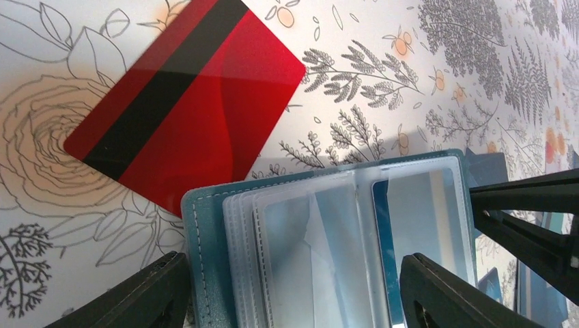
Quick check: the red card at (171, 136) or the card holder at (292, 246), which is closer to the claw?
the card holder
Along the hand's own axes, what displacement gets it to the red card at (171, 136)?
left by 0.043 m; up by 0.037 m; forward by 0.024 m
